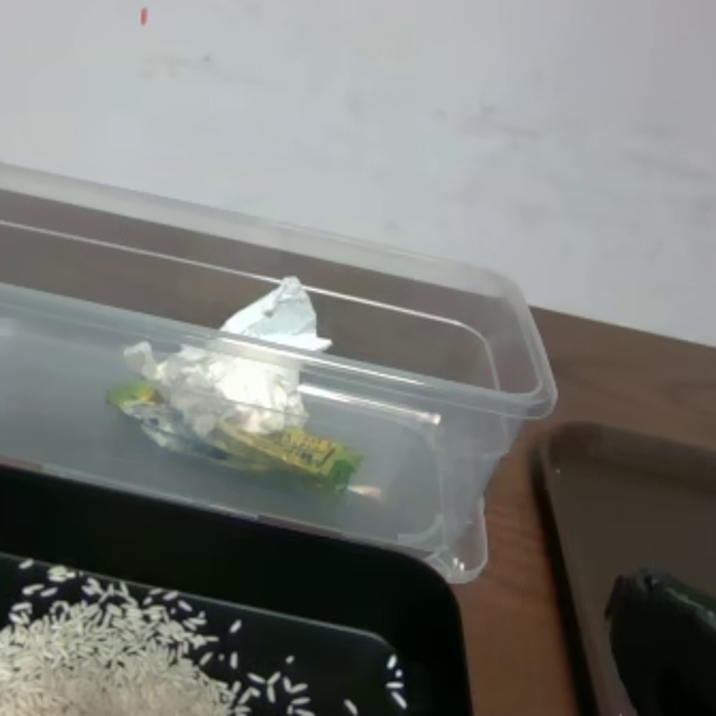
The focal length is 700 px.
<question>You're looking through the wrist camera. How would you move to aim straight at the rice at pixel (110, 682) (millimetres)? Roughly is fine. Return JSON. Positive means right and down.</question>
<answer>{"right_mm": -62, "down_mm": 141}</answer>
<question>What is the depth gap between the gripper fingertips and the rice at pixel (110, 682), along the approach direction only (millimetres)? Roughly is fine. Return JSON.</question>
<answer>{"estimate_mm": 102}</answer>
